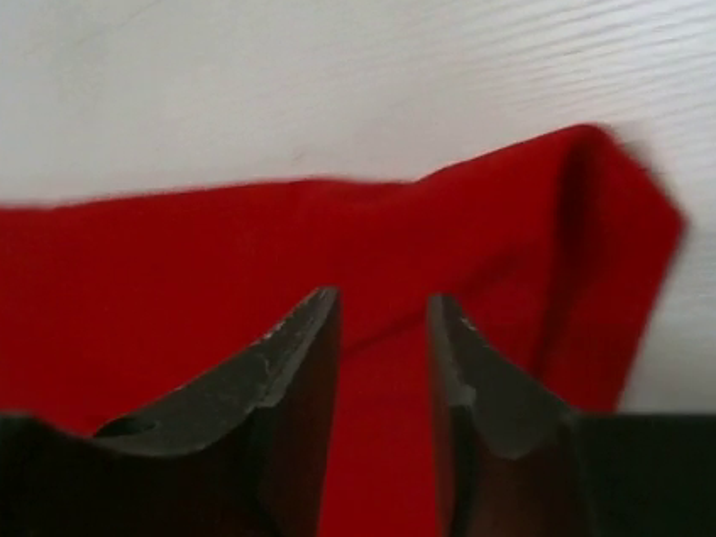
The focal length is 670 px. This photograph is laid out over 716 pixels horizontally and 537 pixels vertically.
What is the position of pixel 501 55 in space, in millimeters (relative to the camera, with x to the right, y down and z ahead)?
(48, -71, 214)

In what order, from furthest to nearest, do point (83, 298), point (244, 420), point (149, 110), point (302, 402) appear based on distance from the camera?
point (83, 298) > point (149, 110) > point (302, 402) > point (244, 420)

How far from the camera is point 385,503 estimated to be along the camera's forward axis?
0.872 feet

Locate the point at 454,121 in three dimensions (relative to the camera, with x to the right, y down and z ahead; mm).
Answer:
(34, -51, 228)

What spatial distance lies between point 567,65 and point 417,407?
0.436 ft

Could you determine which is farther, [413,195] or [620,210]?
[413,195]

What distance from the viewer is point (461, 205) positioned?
0.224m

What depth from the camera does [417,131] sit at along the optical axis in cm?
23.8

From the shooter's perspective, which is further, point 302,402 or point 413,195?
point 413,195

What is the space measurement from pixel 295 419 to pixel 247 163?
21.0 centimetres

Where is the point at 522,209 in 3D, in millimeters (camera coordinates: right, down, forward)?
(53, -19, 209)

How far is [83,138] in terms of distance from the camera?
0.368 m

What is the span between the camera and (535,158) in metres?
0.206

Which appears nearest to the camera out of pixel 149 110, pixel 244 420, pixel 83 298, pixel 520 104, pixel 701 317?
pixel 244 420

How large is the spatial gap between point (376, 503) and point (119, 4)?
269 millimetres

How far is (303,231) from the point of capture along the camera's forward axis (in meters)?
0.271

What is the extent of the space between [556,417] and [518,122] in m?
0.154

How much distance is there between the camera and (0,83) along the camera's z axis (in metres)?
0.418

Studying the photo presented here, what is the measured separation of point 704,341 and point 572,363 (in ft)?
0.138

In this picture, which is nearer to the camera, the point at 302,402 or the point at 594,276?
the point at 302,402

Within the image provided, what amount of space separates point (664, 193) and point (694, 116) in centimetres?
2.4

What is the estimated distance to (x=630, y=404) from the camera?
20.3cm

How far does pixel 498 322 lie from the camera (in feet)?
0.730
